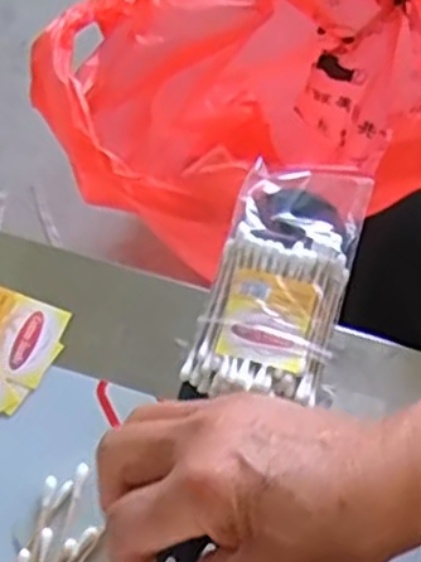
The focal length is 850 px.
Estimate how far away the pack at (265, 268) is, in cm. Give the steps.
Edge pixels: (304, 168), (247, 391)
Actual size ≈ 11.0 cm
Size in the image = sqrt((304 - 247)^2 + (391 - 168)^2) = 230 px
Depth = focal length * actual size / size in the image = 850 * 11.0 / 230 = 40.7 cm
